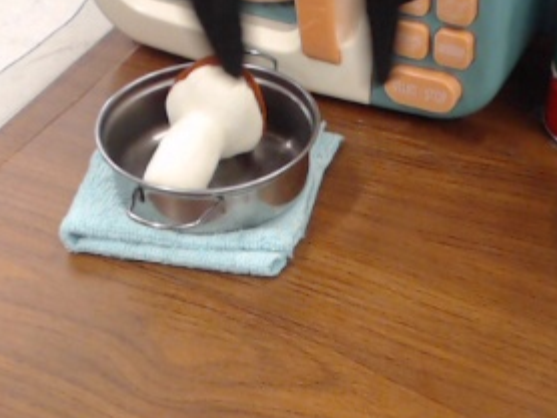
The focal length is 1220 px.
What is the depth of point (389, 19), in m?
0.434
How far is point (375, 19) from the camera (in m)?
0.435
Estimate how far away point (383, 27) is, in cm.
43.8
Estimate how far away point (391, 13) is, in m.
0.432
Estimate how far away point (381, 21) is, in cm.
43.5
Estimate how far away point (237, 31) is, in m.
0.459
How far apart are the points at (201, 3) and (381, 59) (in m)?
0.069
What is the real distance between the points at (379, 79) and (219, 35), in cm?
6.2
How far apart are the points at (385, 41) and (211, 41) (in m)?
0.065
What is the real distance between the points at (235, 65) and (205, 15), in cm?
2.5
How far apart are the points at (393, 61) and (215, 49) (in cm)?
6.7
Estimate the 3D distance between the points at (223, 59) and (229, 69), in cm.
0.5
